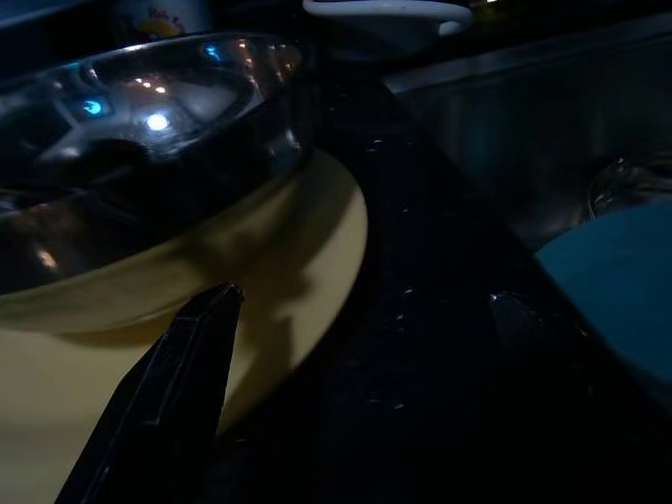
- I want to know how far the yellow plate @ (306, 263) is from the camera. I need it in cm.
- It's roughly 16.3 cm from the lens.
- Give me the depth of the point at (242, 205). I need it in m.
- About 0.132 m.
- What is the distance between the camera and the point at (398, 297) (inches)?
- Roughly 6.2 in from the viewpoint.
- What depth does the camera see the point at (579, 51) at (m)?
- Close to 0.415 m.
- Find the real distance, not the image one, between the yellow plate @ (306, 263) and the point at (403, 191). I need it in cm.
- Close to 7.9 cm.
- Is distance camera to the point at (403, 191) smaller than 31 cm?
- yes
